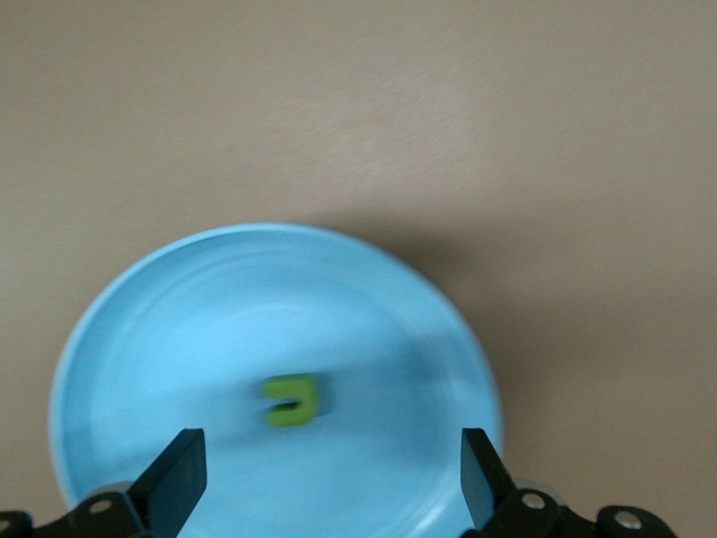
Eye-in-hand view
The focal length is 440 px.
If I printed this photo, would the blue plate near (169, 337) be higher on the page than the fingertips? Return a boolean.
True
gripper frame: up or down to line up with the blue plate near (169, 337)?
Up
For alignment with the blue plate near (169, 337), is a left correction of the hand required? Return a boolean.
True
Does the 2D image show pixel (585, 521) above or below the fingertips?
Below
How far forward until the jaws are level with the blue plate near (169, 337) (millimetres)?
39 mm
